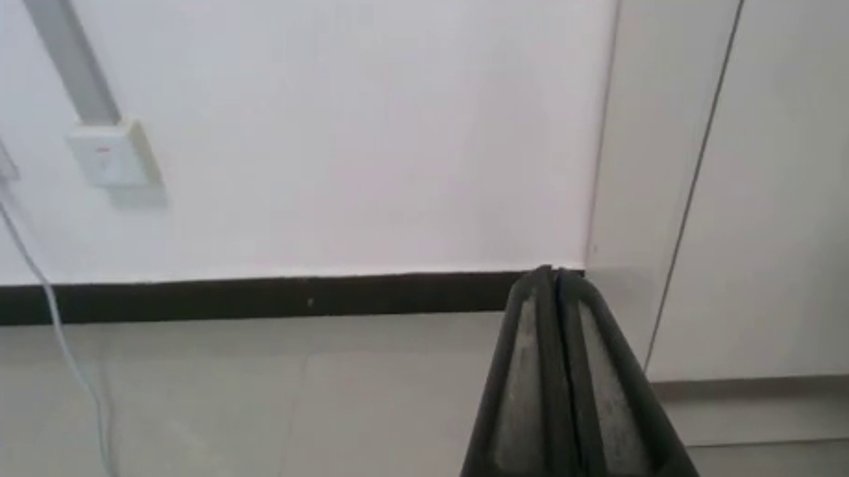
<question>If pixel rows were numbered from the bottom of the photo upward, which of the conduit or the black skirting would sit on a higher-numbered row?
a. the black skirting b. the conduit</question>
<answer>b</answer>
<question>Suppose someone pokes the black skirting so it slides right in the picture; does it go away from the centre or toward the centre of the frame?
a. away from the centre b. toward the centre</question>
<answer>b</answer>
<question>Suppose the conduit was accidentally set down in the black skirting's spot. To return it, should it go right or left in this view?
a. right b. left</question>
<answer>b</answer>
<question>If a scanner read this picture from top to bottom, which of the black skirting or the conduit would get scanned first?
a. the black skirting b. the conduit</question>
<answer>b</answer>
